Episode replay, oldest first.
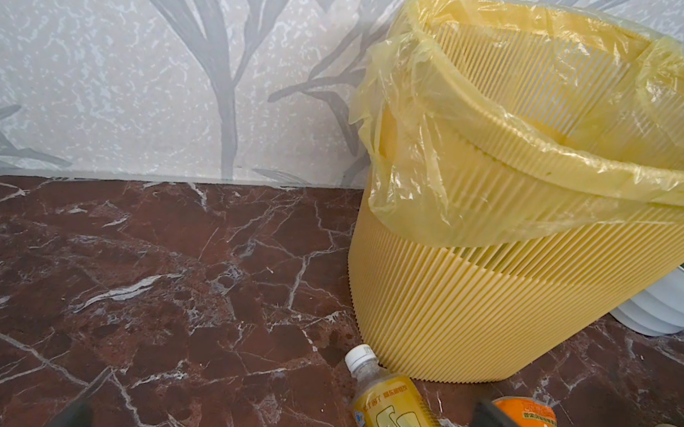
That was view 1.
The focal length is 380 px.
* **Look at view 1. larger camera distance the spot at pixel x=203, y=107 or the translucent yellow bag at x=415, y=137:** spot at pixel x=203, y=107
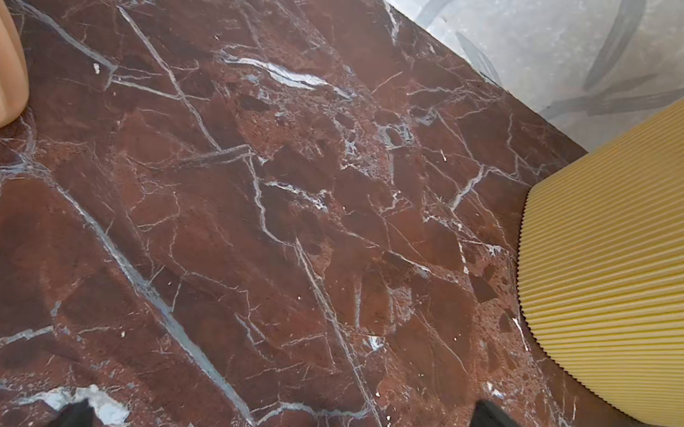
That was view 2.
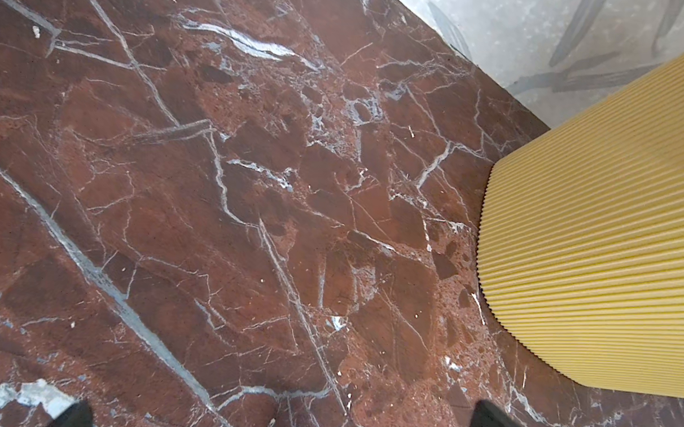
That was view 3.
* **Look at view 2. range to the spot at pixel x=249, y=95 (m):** 0.314
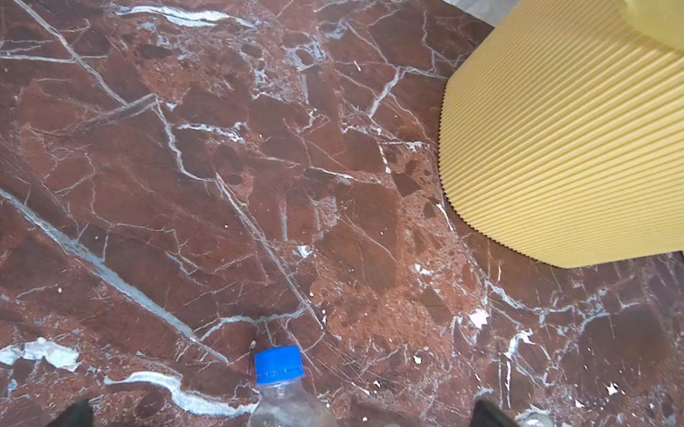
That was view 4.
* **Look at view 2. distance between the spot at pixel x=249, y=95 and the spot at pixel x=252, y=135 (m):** 0.036
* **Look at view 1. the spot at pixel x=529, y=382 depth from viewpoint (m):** 0.478
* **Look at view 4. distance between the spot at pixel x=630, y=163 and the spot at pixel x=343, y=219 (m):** 0.193
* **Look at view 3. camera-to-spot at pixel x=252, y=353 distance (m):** 0.243
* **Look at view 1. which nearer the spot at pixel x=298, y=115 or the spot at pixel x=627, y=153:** spot at pixel x=627, y=153
